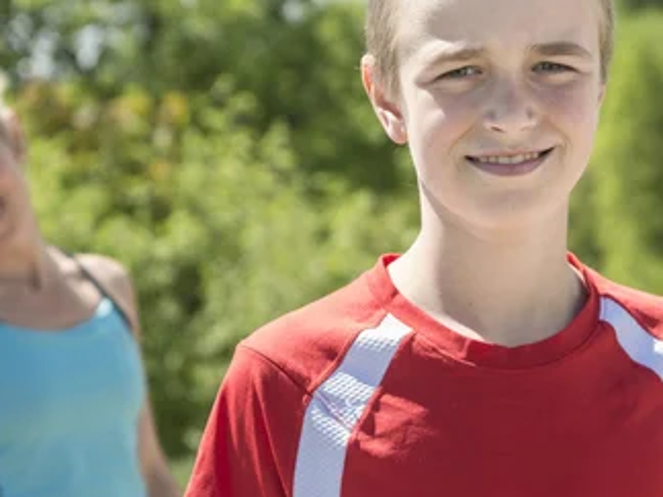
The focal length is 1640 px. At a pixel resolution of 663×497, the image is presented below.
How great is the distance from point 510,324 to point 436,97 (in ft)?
0.96

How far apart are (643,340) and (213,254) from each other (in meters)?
14.1

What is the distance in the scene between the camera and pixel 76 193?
17179mm

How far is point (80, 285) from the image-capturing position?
11.4 feet

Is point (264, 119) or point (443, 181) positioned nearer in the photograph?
point (443, 181)

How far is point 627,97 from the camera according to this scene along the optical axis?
40812mm

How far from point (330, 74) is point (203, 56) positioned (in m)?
2.25

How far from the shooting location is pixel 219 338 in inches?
575

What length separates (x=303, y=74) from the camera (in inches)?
1127

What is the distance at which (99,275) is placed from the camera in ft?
11.6

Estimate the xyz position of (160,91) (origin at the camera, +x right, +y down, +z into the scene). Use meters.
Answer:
(-2.85, -2.63, 27.25)

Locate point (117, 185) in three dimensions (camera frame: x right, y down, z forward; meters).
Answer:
(-2.51, -0.75, 19.20)

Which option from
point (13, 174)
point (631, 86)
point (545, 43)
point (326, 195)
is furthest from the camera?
point (631, 86)

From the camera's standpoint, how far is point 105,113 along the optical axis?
73.0 feet

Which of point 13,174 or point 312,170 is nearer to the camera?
point 13,174

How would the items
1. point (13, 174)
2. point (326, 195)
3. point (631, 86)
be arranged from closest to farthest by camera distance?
point (13, 174) → point (326, 195) → point (631, 86)

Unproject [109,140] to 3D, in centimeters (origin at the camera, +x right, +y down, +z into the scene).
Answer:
(-285, -139, 2096)

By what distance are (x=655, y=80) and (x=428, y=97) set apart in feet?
136

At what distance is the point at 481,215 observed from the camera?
1.90m

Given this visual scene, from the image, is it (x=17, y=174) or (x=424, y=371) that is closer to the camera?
(x=424, y=371)

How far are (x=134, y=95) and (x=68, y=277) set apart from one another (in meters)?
20.6

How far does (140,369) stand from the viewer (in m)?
3.42

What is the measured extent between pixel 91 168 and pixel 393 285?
18028mm
